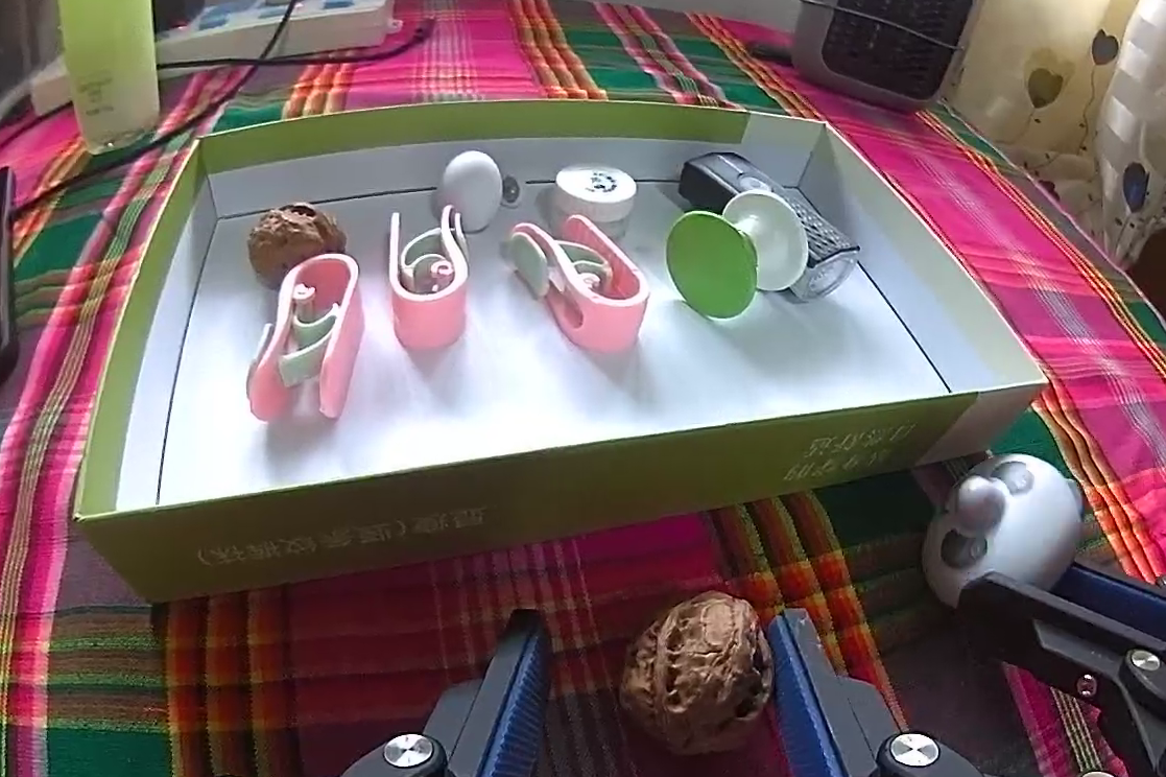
**Approaching the grey heater to sweep it apart from the green suction disc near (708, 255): come at it from the right or left, in camera terms?**
Left.

**Of the two ends of the x-interval covering the grey heater and the green suction disc, which, left or right, is set by the grey heater?**
Right.

**A robot ignoring depth compares the image sizes of the grey heater and the walnut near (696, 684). Would it underestimate or overestimate the true size of the walnut relative to the grey heater?**
Overestimate.

**Assuming identical actual sizes, which would cover fewer pixels: the grey heater or the green suction disc?**
The grey heater.

